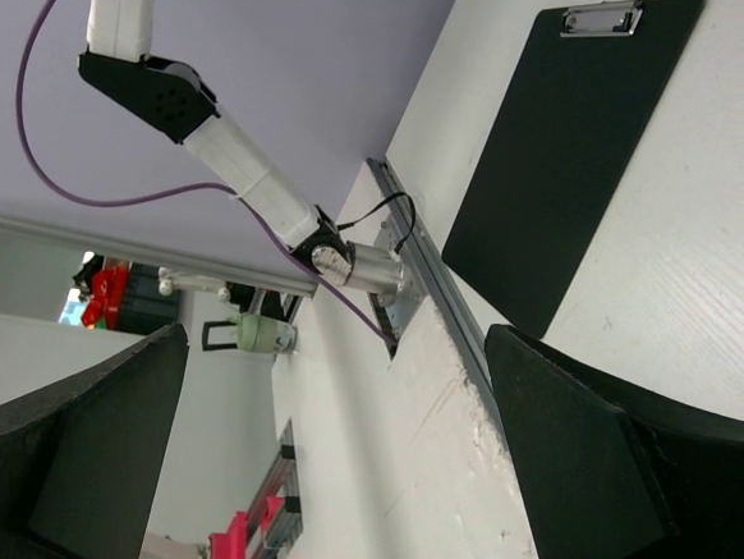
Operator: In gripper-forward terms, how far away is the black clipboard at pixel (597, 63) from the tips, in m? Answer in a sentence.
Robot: Only counting the approach direction, the black clipboard at pixel (597, 63) is forward of the fingertip plane by 0.355 meters.
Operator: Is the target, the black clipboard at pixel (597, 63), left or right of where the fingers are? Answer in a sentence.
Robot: To grasp the black clipboard at pixel (597, 63), the jaws have to slide right.
